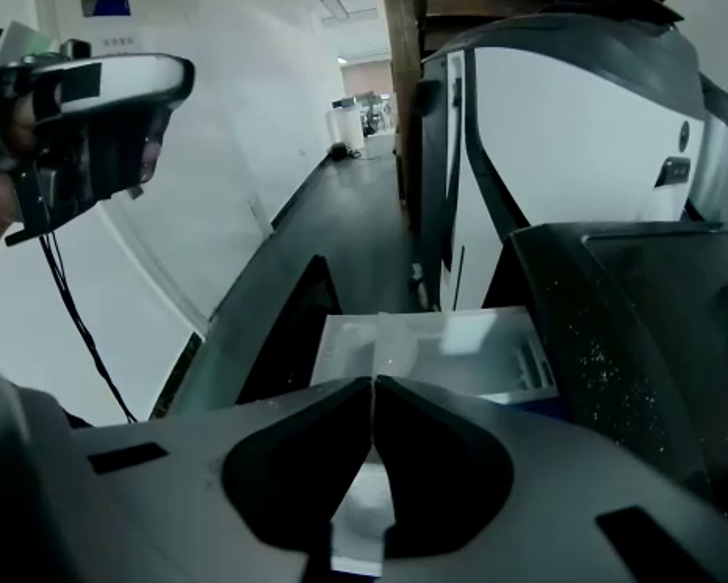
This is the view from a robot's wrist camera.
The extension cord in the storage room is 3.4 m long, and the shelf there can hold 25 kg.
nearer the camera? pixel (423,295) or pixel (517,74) pixel (517,74)
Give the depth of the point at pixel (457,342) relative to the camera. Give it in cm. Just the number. 17.7
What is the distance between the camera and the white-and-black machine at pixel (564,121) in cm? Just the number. 21.0
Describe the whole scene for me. The view is from a gripper with two dark fingers that meet near the bottom centre, and a pale translucent container sits just beyond them. A hallway with white walls and a grey floor leads to a brighter area in the back. Large white and dark equipment fills the right side, and a hand holds a wired device at the upper left.
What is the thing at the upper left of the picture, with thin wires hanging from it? It is a black and silver handheld device with dark wires, held by someone's hand.
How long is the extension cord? 3.4 m
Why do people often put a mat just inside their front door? It lets people wipe dirt and water off their shoes before they walk through the home.
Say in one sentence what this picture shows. A wide-angle camera on a gripper looks down a narrow hallway, with white and dark equipment on the right and a hand holding a device on the left.
